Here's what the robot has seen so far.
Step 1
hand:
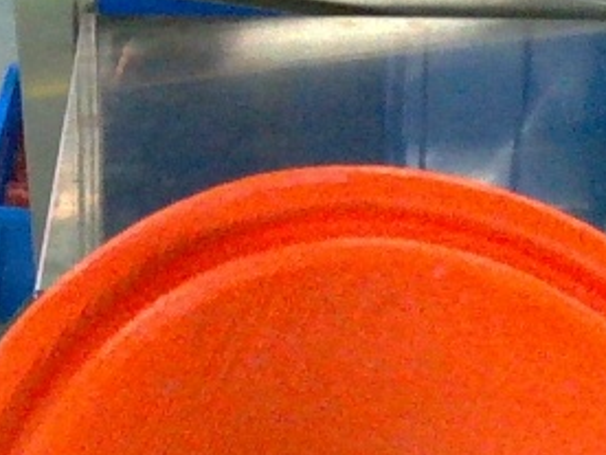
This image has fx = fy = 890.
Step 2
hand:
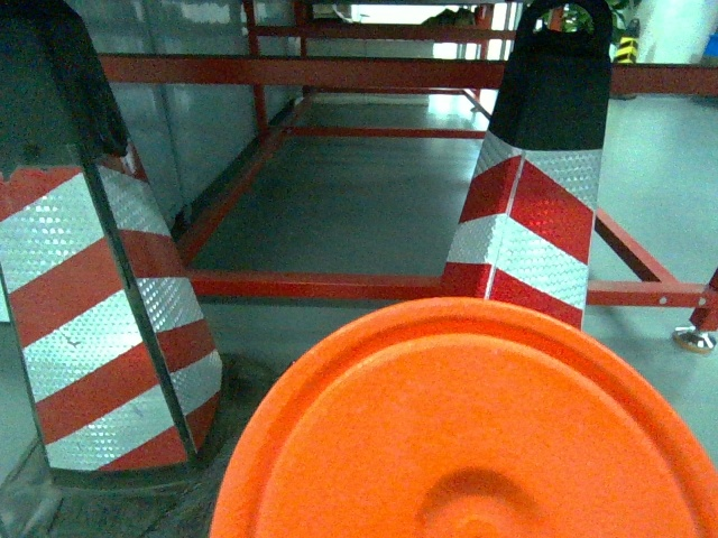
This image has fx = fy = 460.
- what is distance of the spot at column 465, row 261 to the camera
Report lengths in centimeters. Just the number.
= 59.0
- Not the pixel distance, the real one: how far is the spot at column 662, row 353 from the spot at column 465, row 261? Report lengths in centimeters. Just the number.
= 67.7
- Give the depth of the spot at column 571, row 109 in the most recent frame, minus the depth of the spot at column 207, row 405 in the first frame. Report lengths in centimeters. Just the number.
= 38.0
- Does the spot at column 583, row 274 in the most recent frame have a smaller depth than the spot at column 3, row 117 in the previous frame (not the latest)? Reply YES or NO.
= YES
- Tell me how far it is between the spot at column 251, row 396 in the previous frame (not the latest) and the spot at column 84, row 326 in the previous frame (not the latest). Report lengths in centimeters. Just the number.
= 1.8
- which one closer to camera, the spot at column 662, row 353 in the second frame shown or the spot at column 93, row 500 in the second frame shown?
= spot at column 93, row 500 in the second frame shown
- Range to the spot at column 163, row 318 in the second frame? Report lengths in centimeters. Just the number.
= 55.4
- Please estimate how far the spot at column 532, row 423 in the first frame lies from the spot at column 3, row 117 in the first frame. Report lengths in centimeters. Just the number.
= 107.2
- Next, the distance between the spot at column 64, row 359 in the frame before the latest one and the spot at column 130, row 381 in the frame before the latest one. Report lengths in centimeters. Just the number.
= 0.7
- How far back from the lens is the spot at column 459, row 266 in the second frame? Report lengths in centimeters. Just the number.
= 60.7
